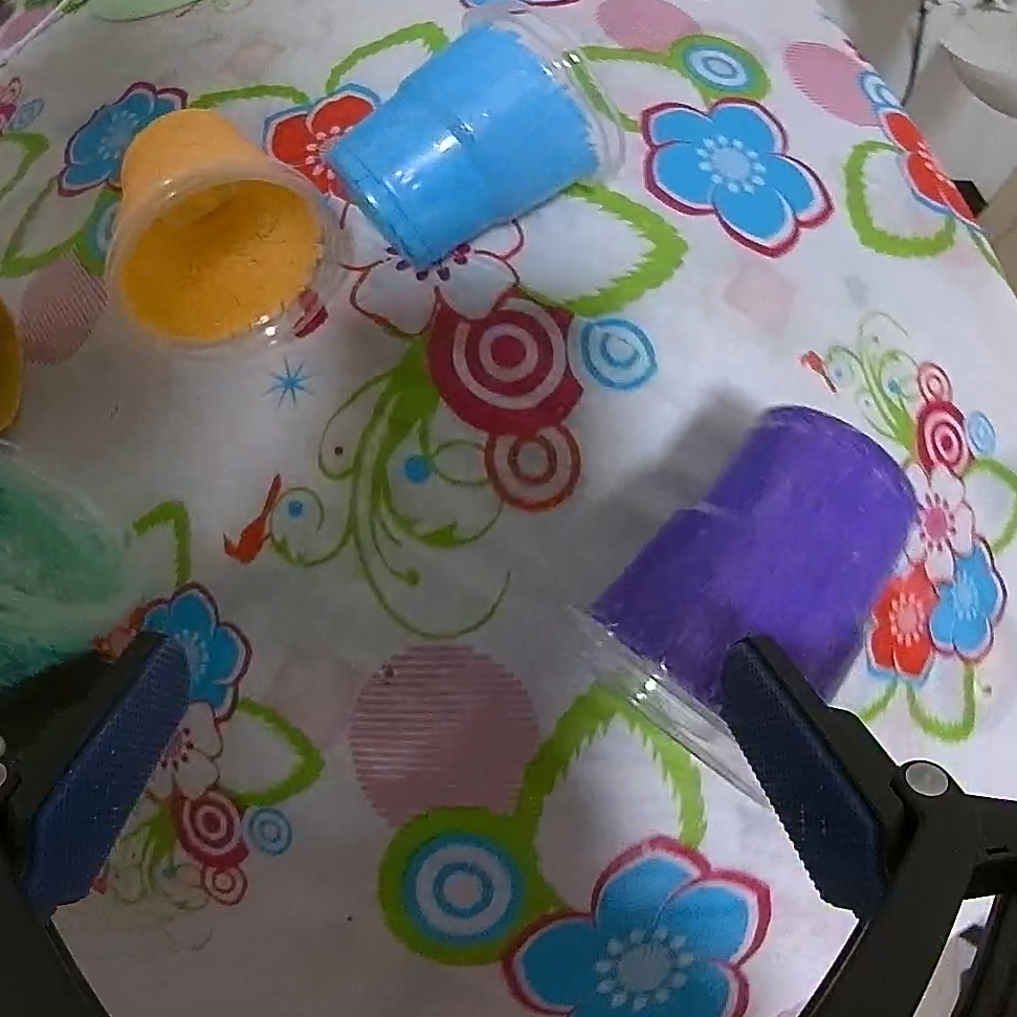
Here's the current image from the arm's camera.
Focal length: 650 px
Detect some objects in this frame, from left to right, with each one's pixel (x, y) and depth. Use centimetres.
1. orange cup: [216, 242]; 21.7 cm
2. blue cup: [501, 120]; 17.4 cm
3. purple cup: [796, 543]; 13.4 cm

